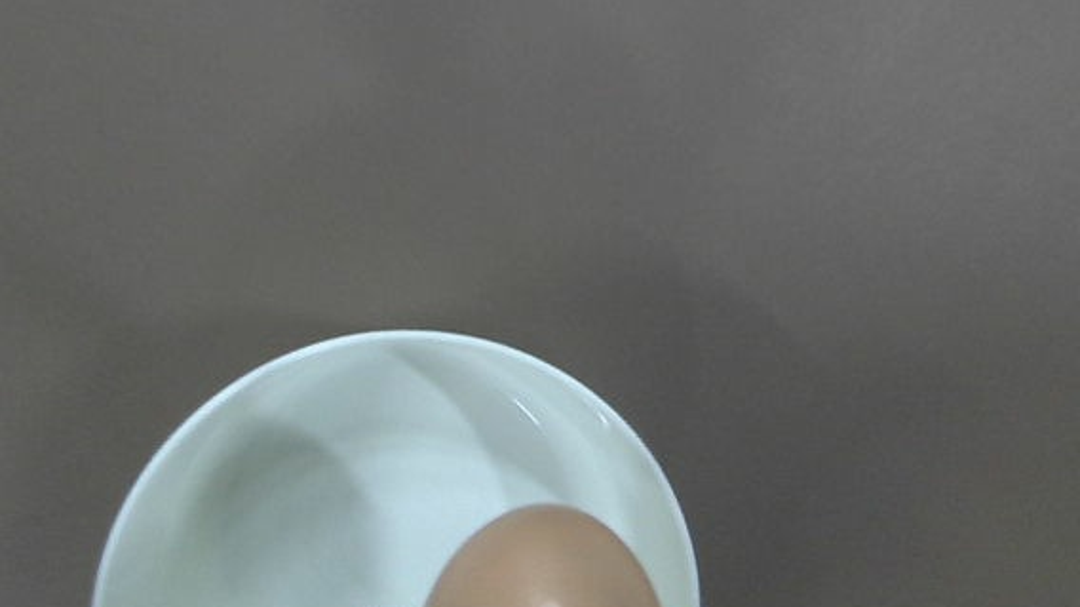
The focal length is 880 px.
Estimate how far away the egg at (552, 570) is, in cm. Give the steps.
Actual span ≈ 3.6 cm
Opposite edges: (443, 570), (643, 570)
Apparent span = 643 − 443 = 200 px
Depth = focal length × actual span ÷ apparent span = 880 × 3.6 ÷ 200 = 15.8 cm
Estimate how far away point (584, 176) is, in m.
0.201
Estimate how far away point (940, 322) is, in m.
0.213
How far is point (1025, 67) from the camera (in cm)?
21.1
